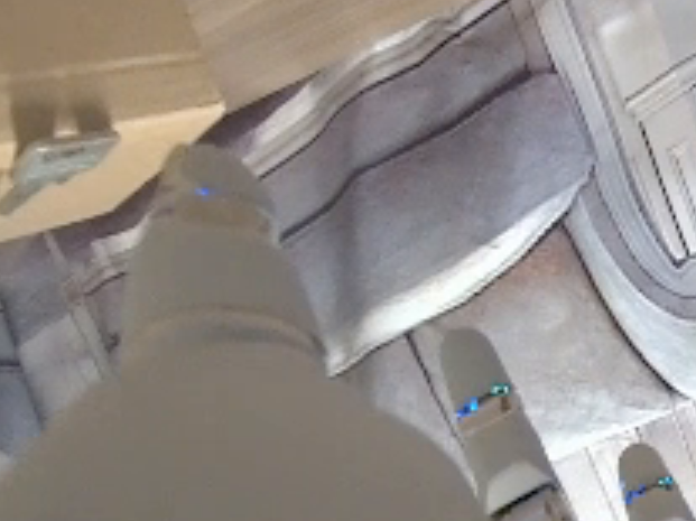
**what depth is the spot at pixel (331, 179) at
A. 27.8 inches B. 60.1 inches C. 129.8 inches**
A

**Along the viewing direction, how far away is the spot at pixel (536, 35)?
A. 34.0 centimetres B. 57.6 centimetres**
B

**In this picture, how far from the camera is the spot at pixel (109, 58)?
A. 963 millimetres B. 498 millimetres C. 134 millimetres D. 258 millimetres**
D

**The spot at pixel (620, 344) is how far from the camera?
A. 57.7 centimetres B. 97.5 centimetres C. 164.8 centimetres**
A

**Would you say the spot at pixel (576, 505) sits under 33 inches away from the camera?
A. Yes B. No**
A

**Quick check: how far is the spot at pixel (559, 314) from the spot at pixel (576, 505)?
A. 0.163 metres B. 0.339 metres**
A

